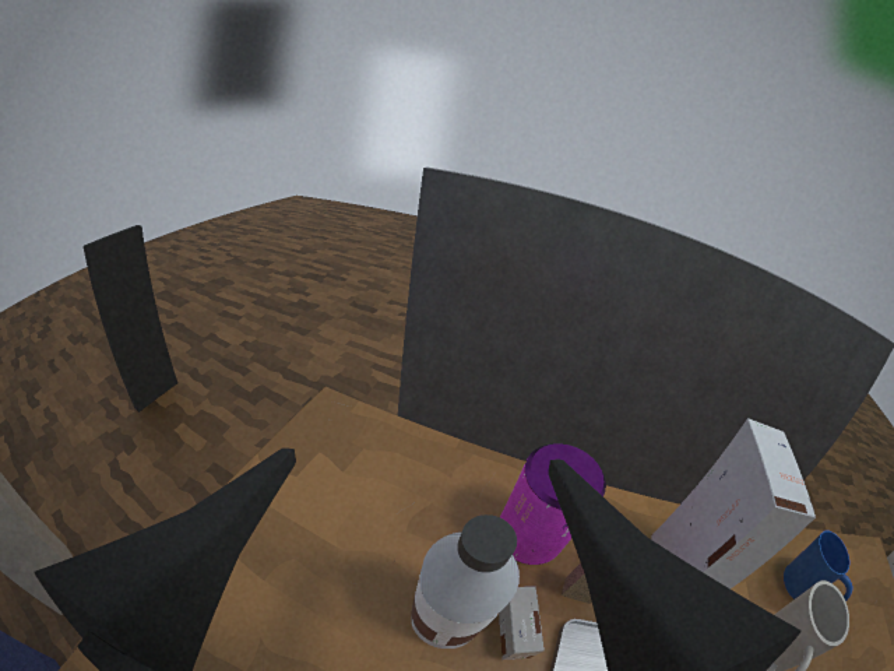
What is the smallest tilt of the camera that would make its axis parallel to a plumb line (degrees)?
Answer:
59 degrees.
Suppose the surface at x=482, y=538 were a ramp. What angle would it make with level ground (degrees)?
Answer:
0 degrees.
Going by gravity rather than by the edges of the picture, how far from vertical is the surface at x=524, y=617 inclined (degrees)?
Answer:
90 degrees.
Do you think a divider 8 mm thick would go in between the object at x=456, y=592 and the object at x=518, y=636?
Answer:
Yep.
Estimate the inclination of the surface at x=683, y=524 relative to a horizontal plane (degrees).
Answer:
90 degrees.
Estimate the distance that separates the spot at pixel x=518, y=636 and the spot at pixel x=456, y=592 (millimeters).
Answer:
112 mm.
